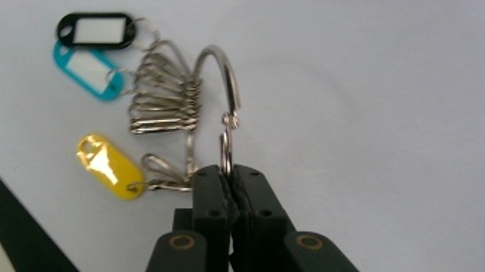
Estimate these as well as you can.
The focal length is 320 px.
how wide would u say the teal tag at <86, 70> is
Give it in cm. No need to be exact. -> Looks like 2 cm.
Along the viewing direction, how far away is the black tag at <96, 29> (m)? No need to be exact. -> Roughly 0.18 m from the viewpoint.
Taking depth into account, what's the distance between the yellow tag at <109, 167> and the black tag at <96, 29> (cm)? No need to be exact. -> Approximately 8 cm.
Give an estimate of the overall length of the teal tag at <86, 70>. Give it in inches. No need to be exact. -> Somewhere around 2 in.
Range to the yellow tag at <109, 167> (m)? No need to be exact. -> 0.18 m from the camera.
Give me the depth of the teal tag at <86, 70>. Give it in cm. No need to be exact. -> Roughly 18 cm from the viewpoint.
